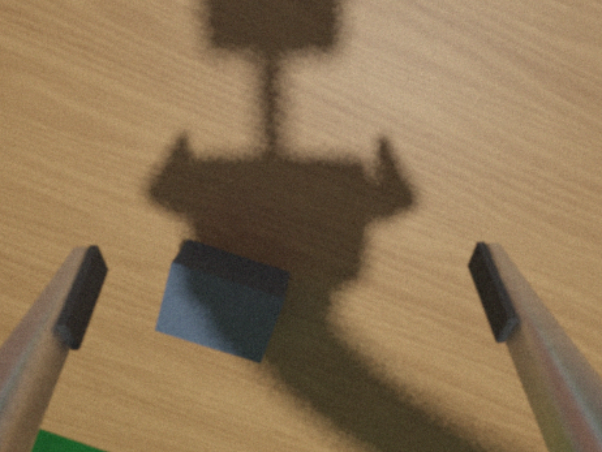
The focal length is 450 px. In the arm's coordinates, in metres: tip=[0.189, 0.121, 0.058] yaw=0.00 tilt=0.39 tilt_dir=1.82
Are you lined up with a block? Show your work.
Block: pixel (222, 300)
Where the gripper would land: (315, 139)
Gap right in the image: about -0.045 m
Gap up in the image: about -0.078 m
Image right, in the arm's axes = (cos(yaw), sin(yaw)) = (cos(0.00), sin(0.00)) = (1.000, 0.000)
Image up, in the arm's axes = (-sin(yaw), cos(yaw)) = (0.000, 1.000)
Move = gap right * image right + gap up * image up = -0.045 * (1.000, 0.000) + (-0.078) * (0.000, 1.000) = (-0.045, -0.078) m
Target = tip + move = (0.189, 0.121) + (-0.045, -0.078) = (0.144, 0.043) m
Distance to move = sqrt((-0.045)^2 + (-0.078)^2) = 0.090 m
Lined up (within 0.02 m)? 0.090 >= 0.02, so no
